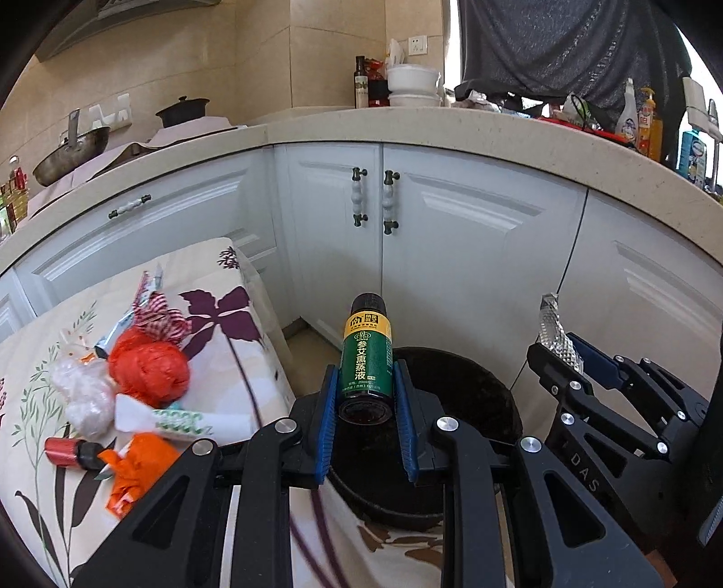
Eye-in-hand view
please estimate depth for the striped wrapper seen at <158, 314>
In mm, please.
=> about 154 millimeters
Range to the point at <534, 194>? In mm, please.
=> about 295 millimeters
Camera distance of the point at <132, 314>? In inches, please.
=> about 7.9 inches
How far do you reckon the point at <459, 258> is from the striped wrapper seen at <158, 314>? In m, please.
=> about 0.419 meters
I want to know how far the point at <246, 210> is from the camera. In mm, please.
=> about 703 millimeters
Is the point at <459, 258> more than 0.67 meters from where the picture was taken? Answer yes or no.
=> no
